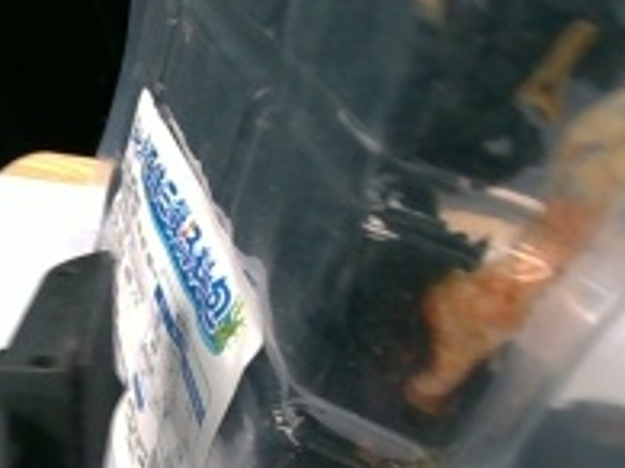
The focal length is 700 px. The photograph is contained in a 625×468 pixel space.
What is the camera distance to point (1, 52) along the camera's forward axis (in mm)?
1198

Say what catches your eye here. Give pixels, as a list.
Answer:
- bag [270, 299]

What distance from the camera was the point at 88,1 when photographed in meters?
1.281

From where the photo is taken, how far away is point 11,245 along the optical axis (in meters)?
0.400

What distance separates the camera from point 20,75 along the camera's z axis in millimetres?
1241

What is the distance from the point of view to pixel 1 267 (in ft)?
1.246

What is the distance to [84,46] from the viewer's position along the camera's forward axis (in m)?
1.334

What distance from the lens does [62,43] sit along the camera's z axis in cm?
131.2

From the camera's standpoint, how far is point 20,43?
4.035ft
